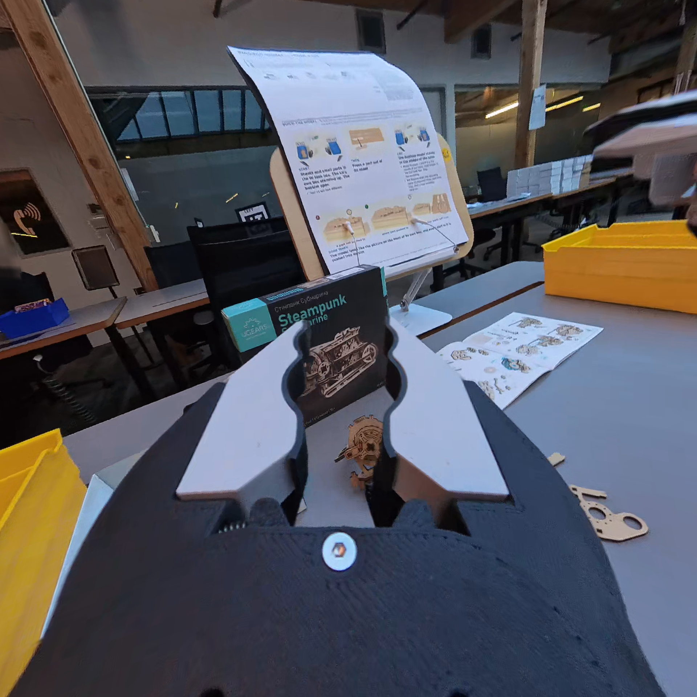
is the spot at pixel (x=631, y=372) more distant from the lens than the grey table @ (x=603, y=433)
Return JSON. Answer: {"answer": true}
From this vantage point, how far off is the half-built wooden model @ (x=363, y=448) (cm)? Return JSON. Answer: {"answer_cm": 26.3}
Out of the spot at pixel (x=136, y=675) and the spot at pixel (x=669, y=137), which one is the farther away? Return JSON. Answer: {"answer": "spot at pixel (x=669, y=137)"}
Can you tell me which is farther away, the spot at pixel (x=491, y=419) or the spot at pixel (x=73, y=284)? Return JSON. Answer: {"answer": "spot at pixel (x=73, y=284)"}
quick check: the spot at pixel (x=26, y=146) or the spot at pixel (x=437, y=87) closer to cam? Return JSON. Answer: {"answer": "spot at pixel (x=26, y=146)"}
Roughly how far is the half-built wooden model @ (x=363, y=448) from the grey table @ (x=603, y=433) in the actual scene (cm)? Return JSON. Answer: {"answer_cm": 23.9}
